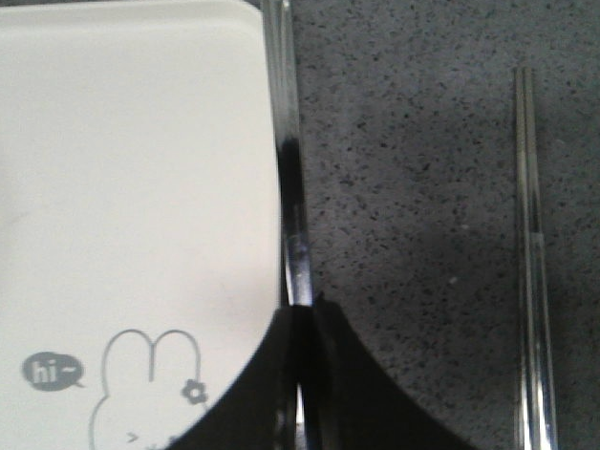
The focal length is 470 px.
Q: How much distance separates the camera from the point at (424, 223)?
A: It's roughly 21.2 cm from the lens.
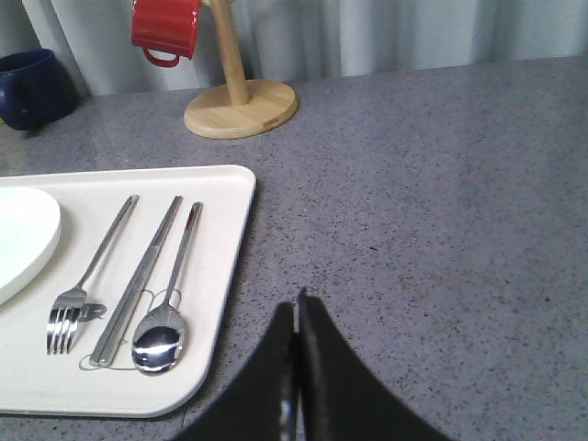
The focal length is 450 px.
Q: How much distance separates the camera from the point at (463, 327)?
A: It's roughly 30.3 cm from the lens.
